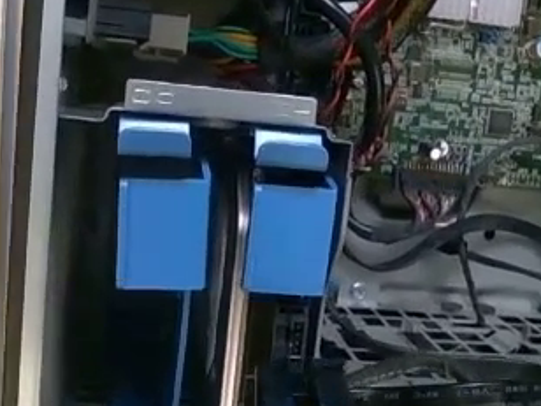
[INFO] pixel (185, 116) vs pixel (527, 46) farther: pixel (527, 46)
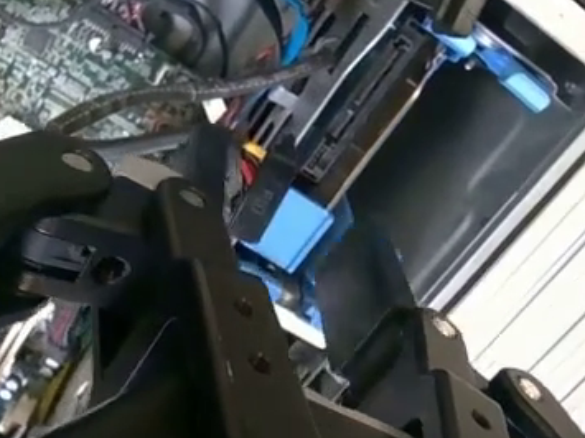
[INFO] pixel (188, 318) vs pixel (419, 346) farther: pixel (419, 346)
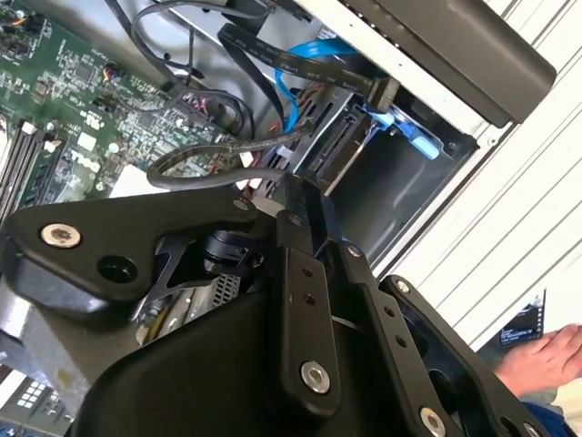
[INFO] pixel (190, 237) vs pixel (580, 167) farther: pixel (580, 167)
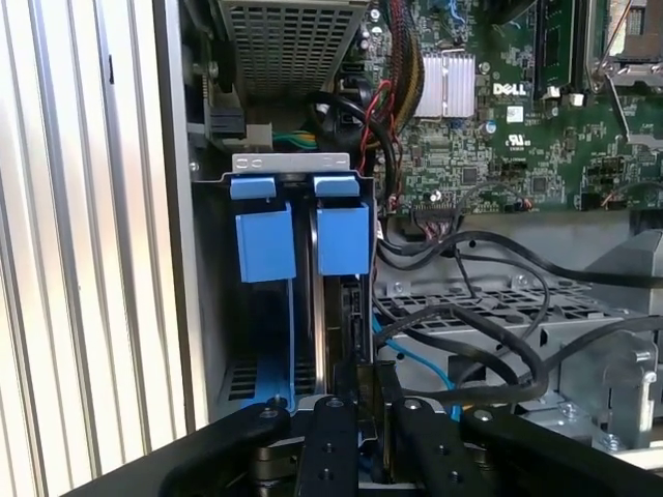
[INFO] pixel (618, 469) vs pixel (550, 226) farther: pixel (550, 226)
